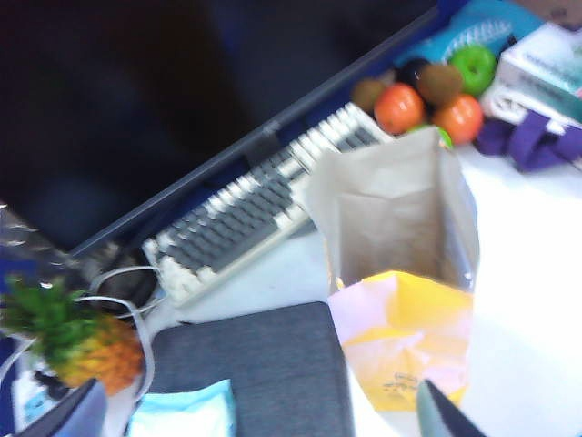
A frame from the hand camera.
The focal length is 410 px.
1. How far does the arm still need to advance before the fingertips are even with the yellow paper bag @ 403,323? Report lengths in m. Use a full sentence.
Measured along the approach axis, the fingertips are short of the yellow paper bag @ 403,323 by 0.163 m.
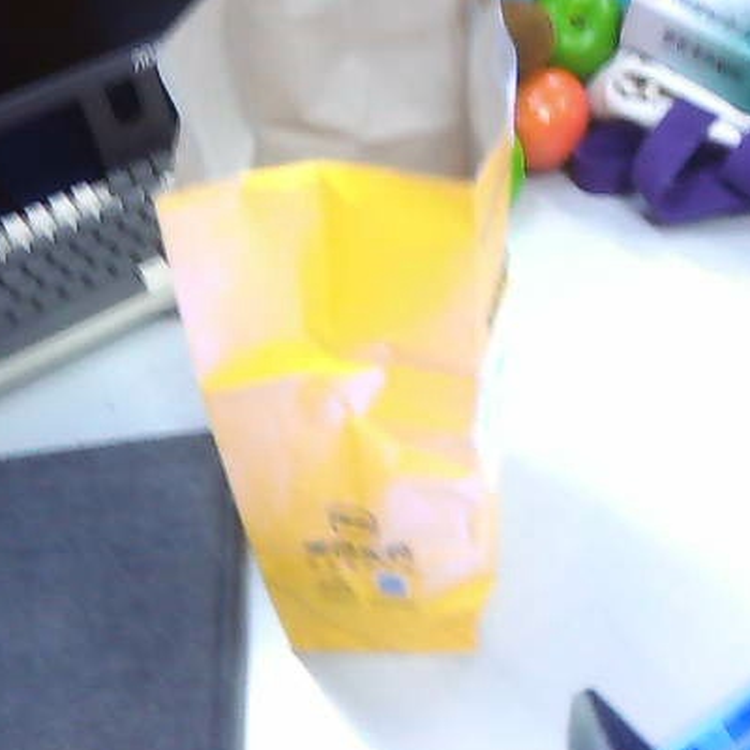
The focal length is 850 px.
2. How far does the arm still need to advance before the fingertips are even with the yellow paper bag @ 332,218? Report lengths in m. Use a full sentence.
Measured along the approach axis, the fingertips are short of the yellow paper bag @ 332,218 by 0.171 m.
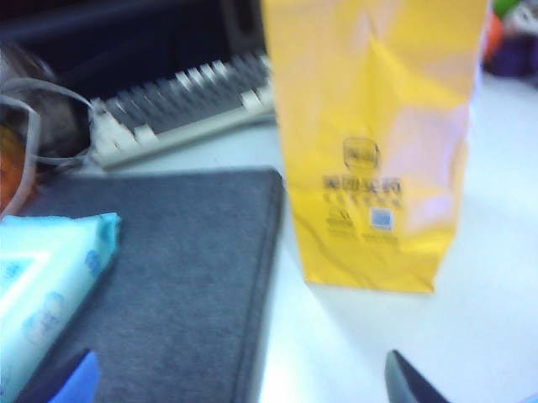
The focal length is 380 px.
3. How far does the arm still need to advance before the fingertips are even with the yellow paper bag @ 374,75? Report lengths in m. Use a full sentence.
Measured along the approach axis, the fingertips are short of the yellow paper bag @ 374,75 by 0.125 m.
